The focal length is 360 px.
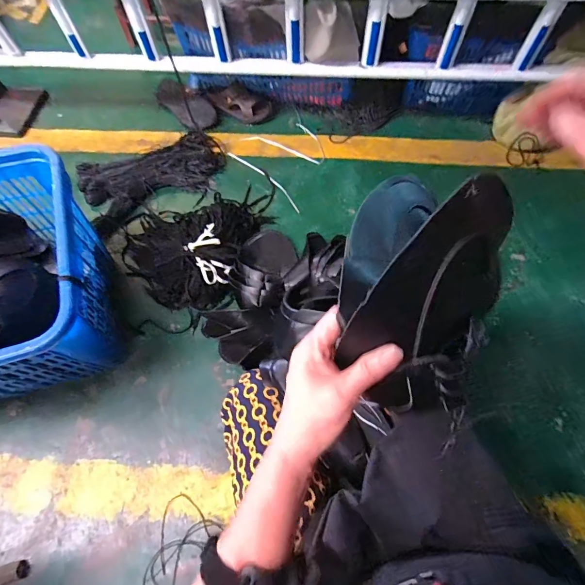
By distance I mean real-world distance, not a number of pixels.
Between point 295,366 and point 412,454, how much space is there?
0.761ft

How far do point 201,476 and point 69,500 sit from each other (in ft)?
1.015

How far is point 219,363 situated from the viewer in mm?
979

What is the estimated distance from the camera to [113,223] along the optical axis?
1.152 metres

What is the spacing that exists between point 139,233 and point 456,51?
111.1cm

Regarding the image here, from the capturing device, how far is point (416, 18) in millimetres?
1085

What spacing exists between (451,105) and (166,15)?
996mm

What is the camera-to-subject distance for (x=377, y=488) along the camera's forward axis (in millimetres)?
422

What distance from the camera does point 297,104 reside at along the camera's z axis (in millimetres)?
1368

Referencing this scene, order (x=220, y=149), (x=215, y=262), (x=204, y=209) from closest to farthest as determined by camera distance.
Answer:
(x=215, y=262), (x=204, y=209), (x=220, y=149)

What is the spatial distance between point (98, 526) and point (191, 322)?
0.520 meters

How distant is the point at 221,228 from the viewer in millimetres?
1043

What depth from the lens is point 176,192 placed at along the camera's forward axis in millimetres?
1197

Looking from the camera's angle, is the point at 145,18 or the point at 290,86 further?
the point at 290,86

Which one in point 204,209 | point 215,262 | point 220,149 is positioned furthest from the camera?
point 220,149

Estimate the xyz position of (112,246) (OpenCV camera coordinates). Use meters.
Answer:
(-0.561, -0.143, 1.138)

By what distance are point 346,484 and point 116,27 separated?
2.061 m

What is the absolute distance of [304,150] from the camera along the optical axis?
1308 mm

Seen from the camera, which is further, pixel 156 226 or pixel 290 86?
pixel 290 86

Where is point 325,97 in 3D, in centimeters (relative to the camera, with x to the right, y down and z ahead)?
(11.9, -69.8, 130.5)

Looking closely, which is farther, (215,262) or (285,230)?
(285,230)

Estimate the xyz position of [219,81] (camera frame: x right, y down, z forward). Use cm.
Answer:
(-25.9, -75.0, 129.2)

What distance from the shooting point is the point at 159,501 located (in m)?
0.856
